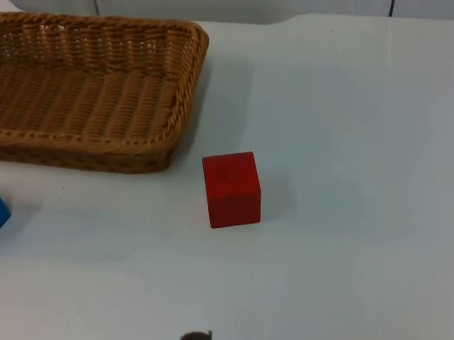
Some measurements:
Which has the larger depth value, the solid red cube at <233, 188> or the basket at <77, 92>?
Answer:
basket
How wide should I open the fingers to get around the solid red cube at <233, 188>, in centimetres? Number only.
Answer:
4.7
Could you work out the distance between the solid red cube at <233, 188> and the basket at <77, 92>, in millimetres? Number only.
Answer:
255
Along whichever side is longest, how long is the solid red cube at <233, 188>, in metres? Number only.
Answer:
0.066
